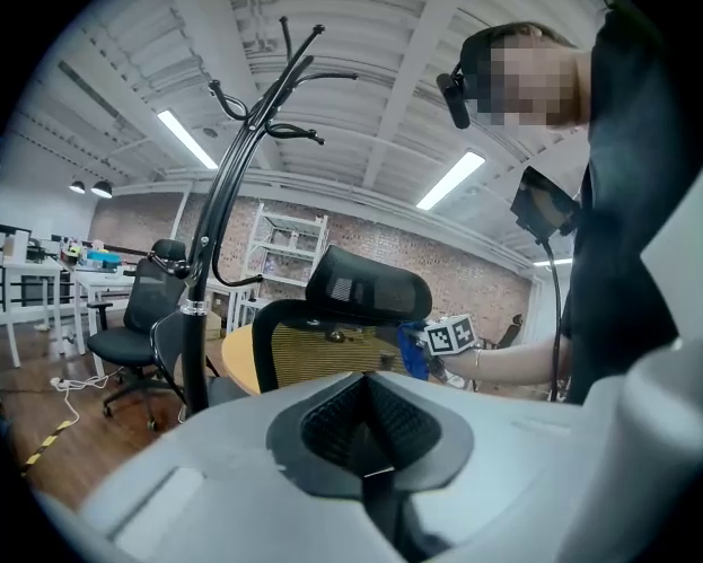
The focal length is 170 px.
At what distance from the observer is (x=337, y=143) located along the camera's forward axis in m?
2.053

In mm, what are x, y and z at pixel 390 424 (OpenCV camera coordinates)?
(21, 78, 75)

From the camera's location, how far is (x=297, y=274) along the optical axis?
113.30 inches

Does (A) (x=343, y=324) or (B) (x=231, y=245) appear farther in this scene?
(B) (x=231, y=245)

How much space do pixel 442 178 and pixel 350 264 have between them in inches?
71.14

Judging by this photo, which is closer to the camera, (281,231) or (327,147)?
(327,147)

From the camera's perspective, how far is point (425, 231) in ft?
9.912

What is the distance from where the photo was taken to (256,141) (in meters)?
0.286

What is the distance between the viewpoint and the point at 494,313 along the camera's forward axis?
321.0cm

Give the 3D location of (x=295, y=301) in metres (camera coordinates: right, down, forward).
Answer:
(-0.118, 0.042, 0.347)

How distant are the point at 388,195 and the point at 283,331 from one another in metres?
3.096

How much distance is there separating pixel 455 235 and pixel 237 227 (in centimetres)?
414.8

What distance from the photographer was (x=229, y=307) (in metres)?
2.236

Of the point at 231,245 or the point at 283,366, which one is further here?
the point at 231,245

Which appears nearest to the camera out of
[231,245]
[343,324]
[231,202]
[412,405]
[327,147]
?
[412,405]

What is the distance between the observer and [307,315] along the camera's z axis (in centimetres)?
35.6

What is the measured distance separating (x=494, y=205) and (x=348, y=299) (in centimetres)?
311.8

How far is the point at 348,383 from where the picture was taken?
92mm

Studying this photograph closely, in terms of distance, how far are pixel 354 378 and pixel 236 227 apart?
3.626 metres

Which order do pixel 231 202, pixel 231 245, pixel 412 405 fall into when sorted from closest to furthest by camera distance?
pixel 412 405 < pixel 231 202 < pixel 231 245

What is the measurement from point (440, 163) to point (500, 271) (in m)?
3.185

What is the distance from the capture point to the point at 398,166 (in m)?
2.137

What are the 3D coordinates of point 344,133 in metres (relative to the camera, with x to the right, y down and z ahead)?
(-0.104, -1.944, 1.848)
